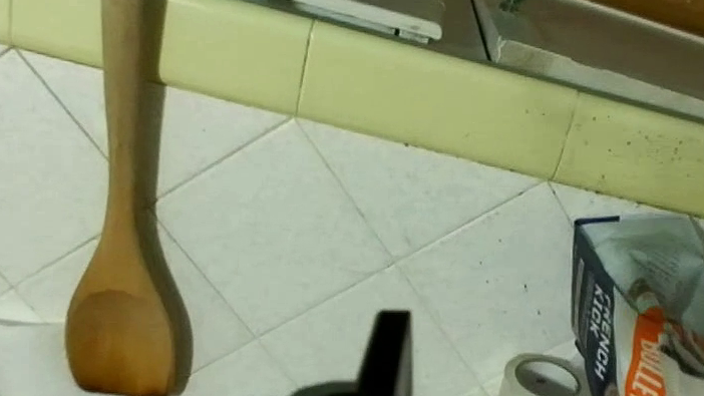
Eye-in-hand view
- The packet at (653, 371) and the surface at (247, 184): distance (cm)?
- Close to 26.2 cm.
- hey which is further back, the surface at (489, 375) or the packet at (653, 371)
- The surface at (489, 375) lies farther out.
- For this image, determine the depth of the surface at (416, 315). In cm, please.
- The camera is 48.3 cm from the surface at (416, 315).
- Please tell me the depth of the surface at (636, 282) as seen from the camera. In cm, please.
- The surface at (636, 282) sits about 37.9 cm away.
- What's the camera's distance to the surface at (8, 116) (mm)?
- Somewhere near 484 mm.
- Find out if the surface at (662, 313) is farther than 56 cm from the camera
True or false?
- False.
